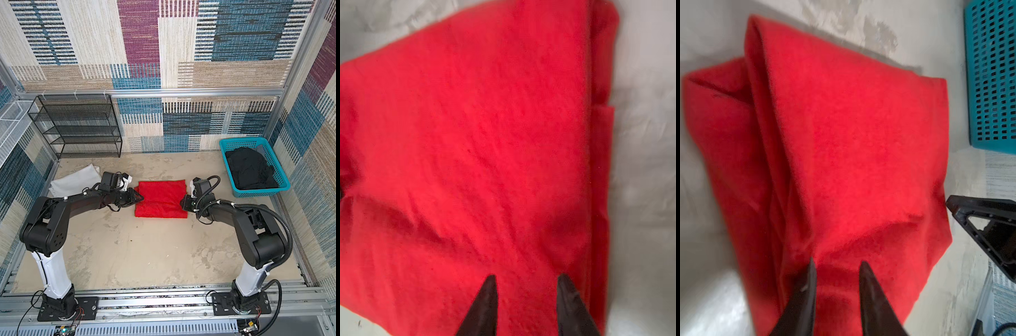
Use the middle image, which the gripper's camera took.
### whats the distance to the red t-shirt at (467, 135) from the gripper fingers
About 0.084 m

